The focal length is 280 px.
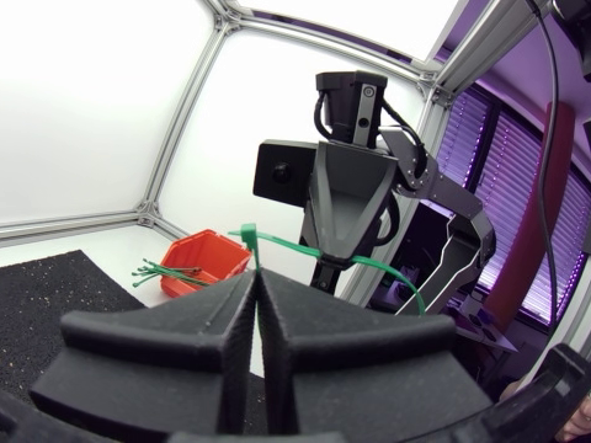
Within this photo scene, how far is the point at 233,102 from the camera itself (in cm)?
80.2

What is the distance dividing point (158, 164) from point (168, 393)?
3.061 feet

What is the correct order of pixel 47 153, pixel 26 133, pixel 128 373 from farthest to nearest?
pixel 47 153
pixel 26 133
pixel 128 373

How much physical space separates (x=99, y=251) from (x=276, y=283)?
67.3 centimetres

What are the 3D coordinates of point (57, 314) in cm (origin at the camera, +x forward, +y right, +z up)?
(31.1, -37.5, -16.3)

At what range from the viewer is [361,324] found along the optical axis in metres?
0.048

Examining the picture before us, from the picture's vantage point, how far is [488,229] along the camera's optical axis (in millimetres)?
360

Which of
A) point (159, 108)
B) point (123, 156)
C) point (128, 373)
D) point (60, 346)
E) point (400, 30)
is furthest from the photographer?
point (159, 108)

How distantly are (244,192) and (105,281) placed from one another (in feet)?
1.587

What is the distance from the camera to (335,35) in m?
0.758

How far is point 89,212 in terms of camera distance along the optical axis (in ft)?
2.070

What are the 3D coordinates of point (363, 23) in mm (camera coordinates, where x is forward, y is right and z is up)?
(576, 197, 500)

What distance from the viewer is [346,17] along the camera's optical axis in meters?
0.578

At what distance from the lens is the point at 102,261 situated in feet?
1.766

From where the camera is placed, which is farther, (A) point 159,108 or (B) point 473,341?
(B) point 473,341

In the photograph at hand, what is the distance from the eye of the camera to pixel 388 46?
0.633 meters

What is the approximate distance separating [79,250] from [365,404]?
0.679 m

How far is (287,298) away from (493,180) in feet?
9.450

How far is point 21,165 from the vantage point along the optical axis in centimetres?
35.9

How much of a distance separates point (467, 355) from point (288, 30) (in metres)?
2.098

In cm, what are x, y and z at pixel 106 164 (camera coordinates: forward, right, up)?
(62.4, -51.2, 15.1)

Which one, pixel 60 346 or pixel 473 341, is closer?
pixel 60 346

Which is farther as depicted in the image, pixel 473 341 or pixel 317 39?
pixel 473 341
